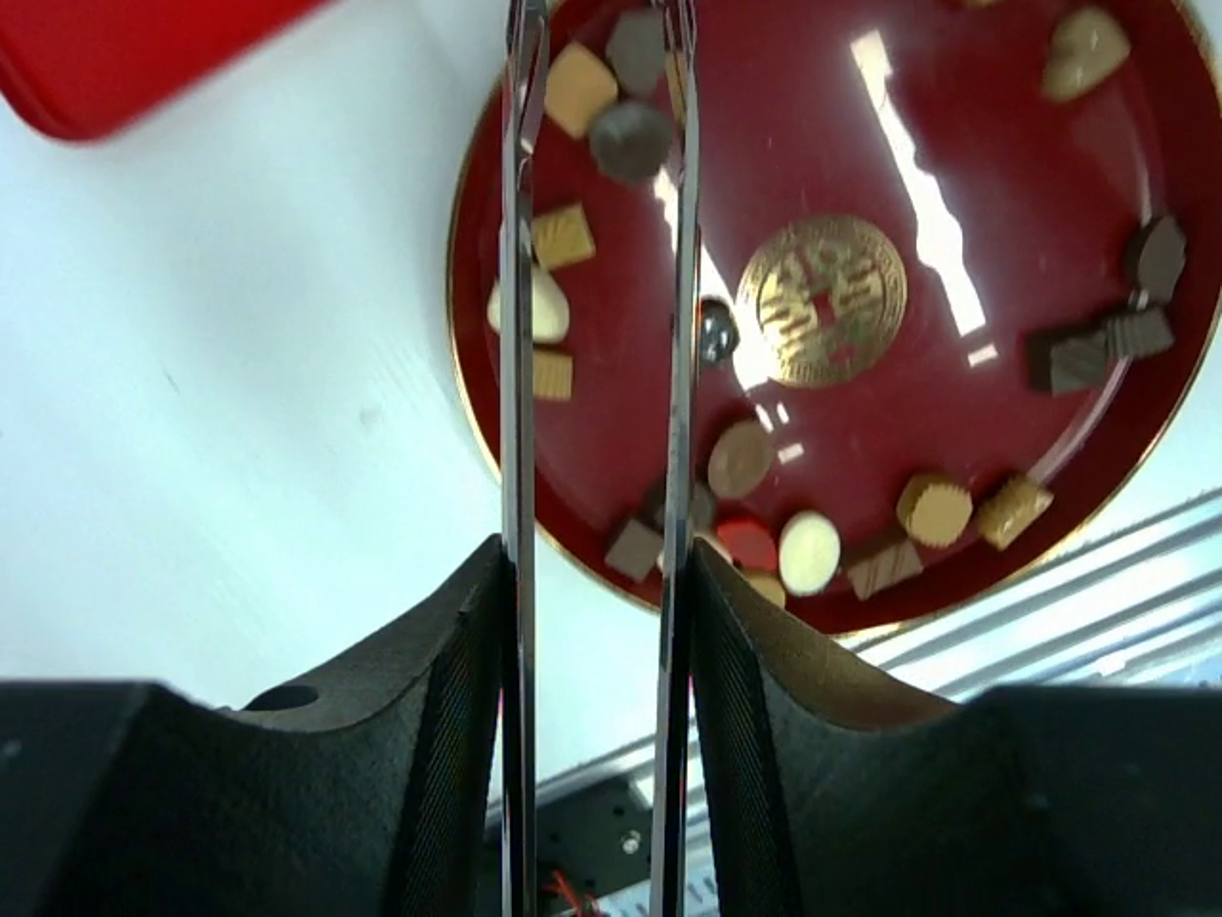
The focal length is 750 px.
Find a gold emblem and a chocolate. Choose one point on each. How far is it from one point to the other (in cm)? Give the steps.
Gold emblem: at (825, 285), depth ≈ 30.7 cm
Chocolate: at (1156, 258), depth ≈ 29.4 cm
Difference in the image plane ≈ 12.8 cm
Depth difference = 30.7 − 29.4 = 1.3 cm
Total distance = √(difference in the image plane² + depth difference²) = √(12.8² + 1.3²) = 12.9 cm
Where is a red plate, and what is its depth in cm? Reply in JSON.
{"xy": [898, 115], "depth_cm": 28.4}
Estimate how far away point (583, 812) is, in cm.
41.1
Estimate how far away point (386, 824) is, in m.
0.06
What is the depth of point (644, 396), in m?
0.33
